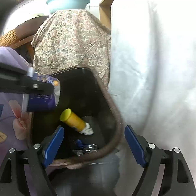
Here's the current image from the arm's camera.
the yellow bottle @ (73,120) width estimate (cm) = 6
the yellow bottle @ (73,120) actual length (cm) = 13
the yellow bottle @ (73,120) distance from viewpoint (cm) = 42
